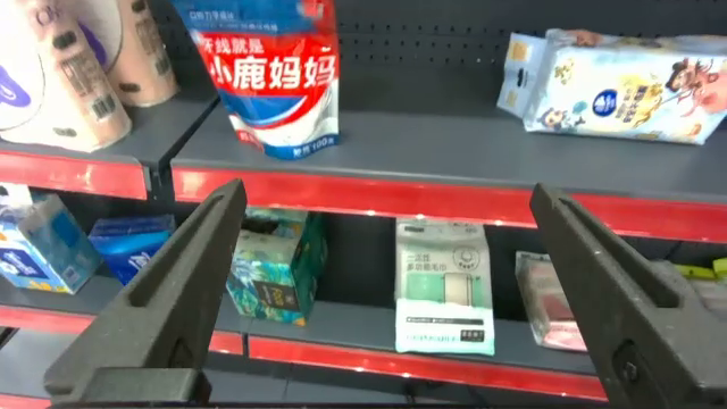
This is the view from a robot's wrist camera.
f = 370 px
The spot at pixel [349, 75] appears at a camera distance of 62.1 centimetres.
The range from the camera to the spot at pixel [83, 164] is 47.0 centimetres.
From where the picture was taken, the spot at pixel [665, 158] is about 42.8 centimetres away.
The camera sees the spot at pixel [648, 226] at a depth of 38.6 centimetres.
